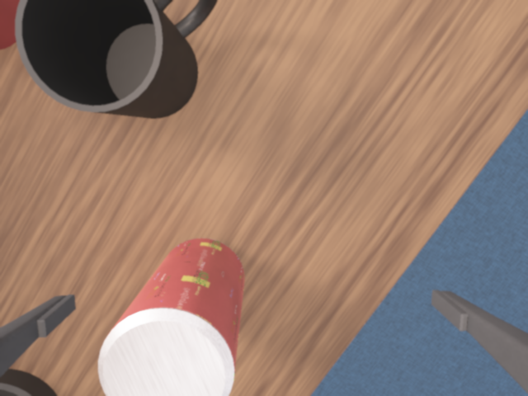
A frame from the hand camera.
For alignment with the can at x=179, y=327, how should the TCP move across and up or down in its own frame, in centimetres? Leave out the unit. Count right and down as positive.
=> -3.5, 3.8
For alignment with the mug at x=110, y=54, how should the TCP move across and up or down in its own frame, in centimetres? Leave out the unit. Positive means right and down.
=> -10.2, -10.9
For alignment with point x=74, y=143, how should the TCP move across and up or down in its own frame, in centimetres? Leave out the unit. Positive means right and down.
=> -13.5, -4.6
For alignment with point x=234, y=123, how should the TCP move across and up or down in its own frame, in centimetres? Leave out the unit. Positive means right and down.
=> -1.5, -6.1
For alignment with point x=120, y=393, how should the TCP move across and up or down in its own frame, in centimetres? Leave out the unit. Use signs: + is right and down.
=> -6.5, 7.1
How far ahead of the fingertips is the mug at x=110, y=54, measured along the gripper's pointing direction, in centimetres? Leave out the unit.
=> 16.7
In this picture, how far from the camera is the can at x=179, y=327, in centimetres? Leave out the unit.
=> 16.8
